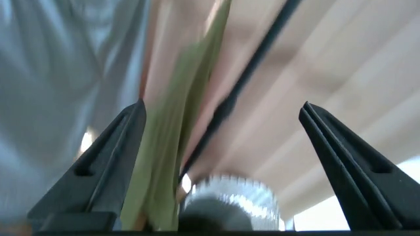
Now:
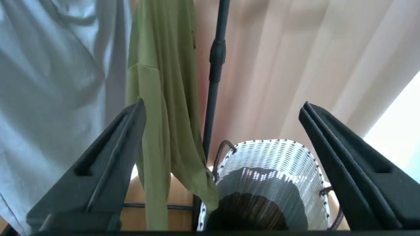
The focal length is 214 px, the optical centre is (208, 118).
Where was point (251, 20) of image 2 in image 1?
[271, 65]
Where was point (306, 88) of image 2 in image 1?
[296, 139]
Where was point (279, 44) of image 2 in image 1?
[289, 95]
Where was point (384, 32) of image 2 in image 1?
[387, 120]
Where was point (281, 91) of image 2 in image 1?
[273, 133]
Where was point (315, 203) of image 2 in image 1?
out of view
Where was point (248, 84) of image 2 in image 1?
[245, 117]
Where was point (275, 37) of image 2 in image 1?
[288, 88]
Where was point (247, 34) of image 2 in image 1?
[262, 75]
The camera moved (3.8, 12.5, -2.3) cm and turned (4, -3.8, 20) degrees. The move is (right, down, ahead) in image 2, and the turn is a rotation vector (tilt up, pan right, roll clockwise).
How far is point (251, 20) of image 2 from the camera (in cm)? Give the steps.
In image 1: (271, 65)
Lens distortion: small
Without the rotation = (271, 65) rotated by (-4, 3.8, -20) degrees = (266, 59)
Shift in y = 59 − 20 = 39 px
Pixels from centre = 59 − 118 = -59 px
Depth = (focal length × move down − pixels from centre × move ahead) ÷ shift = (214 × 12.5 − (-59) × (-2.3)) ÷ 39 = (2675 − 135.7) ÷ 39 = 2539.3 ÷ 39 = 65.1 cm
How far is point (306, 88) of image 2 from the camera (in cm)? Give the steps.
In image 1: (296, 139)
Lens distortion: small
Without the rotation = (296, 139) rotated by (-4, 3.8, -20) degrees = (318, 120)
Shift in y = 120 − 88 = 32 px
Pixels from centre = 120 − 118 = 2 px
Depth = (focal length × move down − pixels from centre × move ahead) ÷ shift = (214 × 12.5 − 2 × (-2.3)) ÷ 32 = (2675 − (-4.6)) ÷ 32 = 2679.6 ÷ 32 = 83.7 cm
